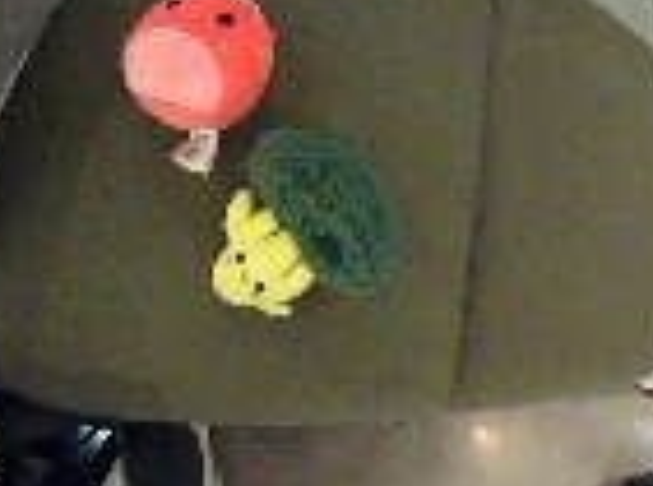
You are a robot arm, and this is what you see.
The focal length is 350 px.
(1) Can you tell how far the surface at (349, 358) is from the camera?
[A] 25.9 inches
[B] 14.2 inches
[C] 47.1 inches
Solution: [B]
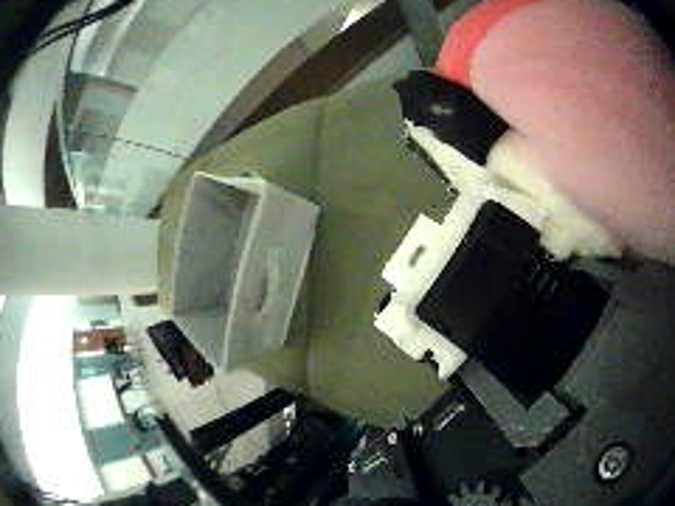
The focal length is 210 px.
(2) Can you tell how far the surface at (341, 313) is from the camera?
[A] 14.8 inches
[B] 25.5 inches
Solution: [A]
